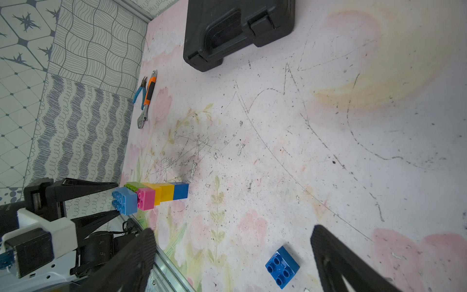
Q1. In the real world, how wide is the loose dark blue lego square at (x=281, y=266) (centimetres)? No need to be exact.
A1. 4 centimetres.

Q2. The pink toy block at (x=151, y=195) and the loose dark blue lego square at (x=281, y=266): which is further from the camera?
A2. The pink toy block.

